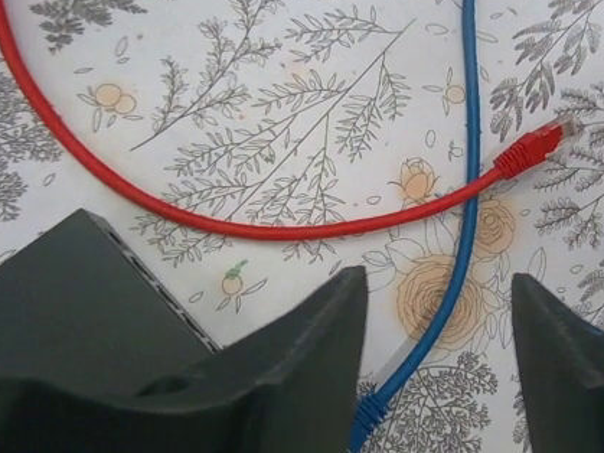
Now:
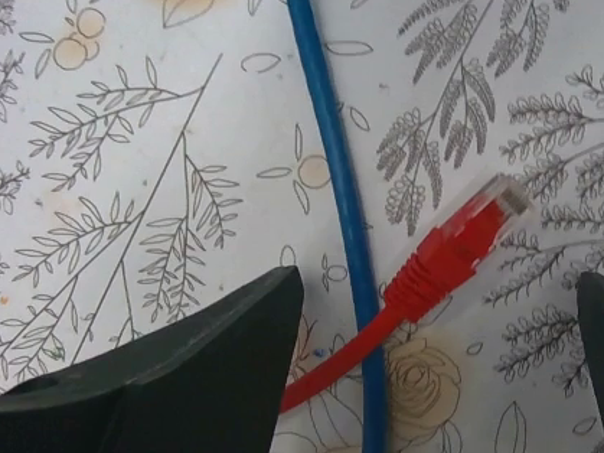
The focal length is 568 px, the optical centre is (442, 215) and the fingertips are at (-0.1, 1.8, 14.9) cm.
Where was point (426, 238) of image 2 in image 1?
[522, 137]
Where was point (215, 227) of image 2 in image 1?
[391, 108]
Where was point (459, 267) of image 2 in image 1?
[540, 154]
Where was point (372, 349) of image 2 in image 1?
[475, 194]
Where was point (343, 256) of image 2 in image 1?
[464, 142]
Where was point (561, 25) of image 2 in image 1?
[591, 59]
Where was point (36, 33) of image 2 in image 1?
out of view
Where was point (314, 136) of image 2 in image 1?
[459, 75]
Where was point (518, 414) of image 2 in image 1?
[542, 255]
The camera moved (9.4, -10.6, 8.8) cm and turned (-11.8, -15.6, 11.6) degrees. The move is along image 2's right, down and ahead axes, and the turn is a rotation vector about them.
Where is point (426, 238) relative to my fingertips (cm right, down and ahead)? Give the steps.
In image 1: (522, 137)
Lens distortion: small
Corrected for the turn = (522, 137) rotated by (11.8, 15.6, -11.6) degrees = (666, -33)
Disparity in y = -33 − 238 = -271 px
Pixels from centre = -33 − 215 = -248 px
Depth = (focal length × move down − pixels from centre × move ahead) / disparity = (568 × (-10.6) − (-248) × 8.8) / (-271) = (-6020.8 − (-2182.4)) / (-271) = -3838.4 / (-271) = 14.2 cm
Right of the camera = (x − centre x) × depth / focal length = (426 − 442) × 14.2 / 568 = -0.4 cm
Down from the camera = (y − centre y) × depth / focal length = (238 − 215) × 14.2 / 568 = 0.6 cm
Offset = (right, down, depth) − fingertips = (-0.4, 0.6, 14.2) − (-0.1, 1.8, 14.9) = (-0.3, -1.2, -0.7) cm
Would the fingertips close on that exact spot? maybe
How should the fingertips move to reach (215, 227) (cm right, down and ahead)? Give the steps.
In image 1: (391, 108)
Lens distortion: small
Corrected for the turn = (391, 108) rotated by (11.8, 15.6, -11.6) degrees = (513, -24)
Disparity in x = 513 − 215 = 298 px
Pixels from centre = 513 − 442 = 71 px
Depth = (focal length × move right − pixels from centre × move ahead) / disparity = (568 × 9.4 − 71 × 8.8) / 298 = (5339.2 − 624.8) / 298 = 4714.4 / 298 = 15.8 cm
Right of the camera = (x − centre x) × depth / focal length = (215 − 442) × 15.8 / 568 = -6.3 cm
Down from the camera = (y − centre y) × depth / focal length = (227 − 215) × 15.8 / 568 = 0.3 cm
Offset = (right, down, depth) − fingertips = (-6.3, 0.3, 15.8) − (-0.1, 1.8, 14.9) = (-6.2, -1.5, 0.9) cm
Would the fingertips close on that exact spot? no
